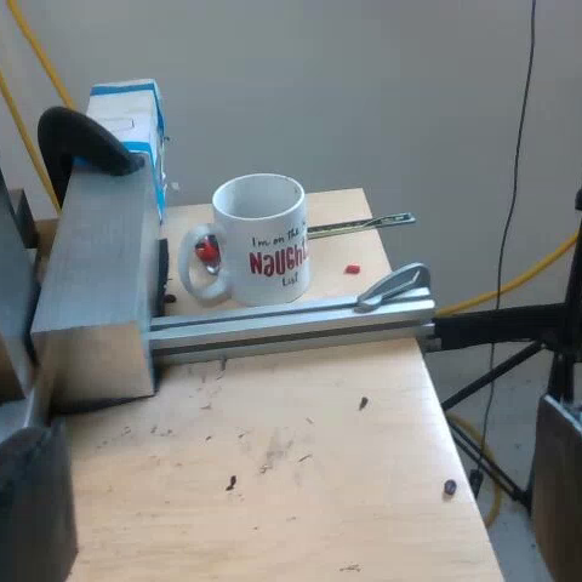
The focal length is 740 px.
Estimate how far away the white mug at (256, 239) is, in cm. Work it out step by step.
True size ≈ 10.9 cm
Edges: (181, 244), (305, 236)
Size in pixels = √((305 − 181)² + (244 − 236)²) = 124 px
Depth = focal length × true size ÷ size in pixels = 740 × 10.9 ÷ 124 = 65.0 cm
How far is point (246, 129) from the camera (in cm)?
123.6
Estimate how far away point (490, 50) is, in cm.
118.3
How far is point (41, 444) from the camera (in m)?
0.092
